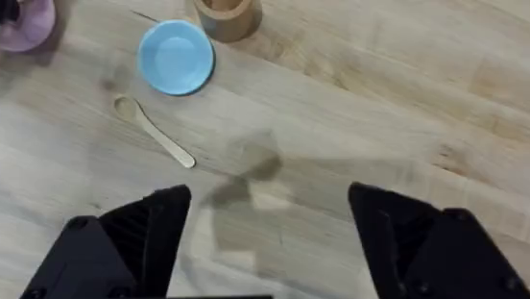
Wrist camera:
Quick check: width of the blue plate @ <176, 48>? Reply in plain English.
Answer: Side to side, the width of the blue plate @ <176, 48> is about 80 millimetres.
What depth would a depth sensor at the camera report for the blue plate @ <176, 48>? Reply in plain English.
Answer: The distance between the lens and the blue plate @ <176, 48> is 381 millimetres.
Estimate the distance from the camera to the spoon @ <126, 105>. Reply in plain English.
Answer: The range from the camera to the spoon @ <126, 105> is 382 millimetres.
